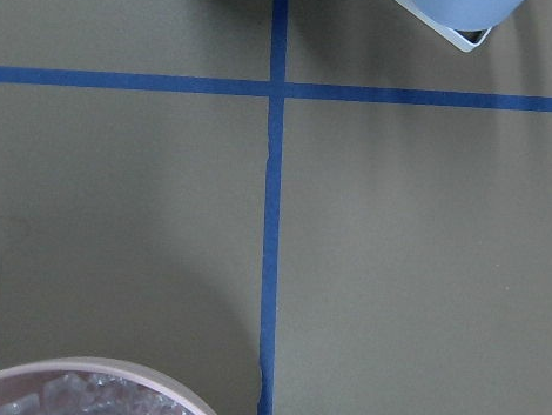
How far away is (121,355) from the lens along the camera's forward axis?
0.354 meters

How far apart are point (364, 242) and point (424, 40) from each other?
0.142 m

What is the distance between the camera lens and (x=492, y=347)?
36.7cm

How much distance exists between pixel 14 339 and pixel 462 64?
343 mm

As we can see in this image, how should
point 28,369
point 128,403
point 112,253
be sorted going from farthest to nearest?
point 112,253 > point 128,403 > point 28,369

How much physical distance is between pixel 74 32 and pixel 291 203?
0.176 m

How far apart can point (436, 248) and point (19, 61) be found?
296 millimetres

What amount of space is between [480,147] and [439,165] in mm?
31

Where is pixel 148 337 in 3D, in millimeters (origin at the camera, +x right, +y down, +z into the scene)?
(-82, 84, 355)

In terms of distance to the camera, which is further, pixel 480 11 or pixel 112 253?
pixel 112 253

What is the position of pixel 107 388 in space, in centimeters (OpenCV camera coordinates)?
(-9.8, 10.6, 32.4)

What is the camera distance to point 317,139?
36.0 centimetres

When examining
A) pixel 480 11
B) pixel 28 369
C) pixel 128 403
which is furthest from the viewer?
pixel 128 403

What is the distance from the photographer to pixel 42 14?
13.79 inches

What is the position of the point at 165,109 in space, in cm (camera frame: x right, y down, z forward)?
(-7.1, -6.3, 35.5)

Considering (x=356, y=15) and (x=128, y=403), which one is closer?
(x=128, y=403)

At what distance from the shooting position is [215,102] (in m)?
0.356

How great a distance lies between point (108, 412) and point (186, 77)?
0.210 meters

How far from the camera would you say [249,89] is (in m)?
0.357

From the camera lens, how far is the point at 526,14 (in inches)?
14.38

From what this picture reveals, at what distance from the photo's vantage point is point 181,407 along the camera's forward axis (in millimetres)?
324

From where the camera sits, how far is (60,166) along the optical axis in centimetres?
35.2

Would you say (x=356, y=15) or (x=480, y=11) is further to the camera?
(x=356, y=15)
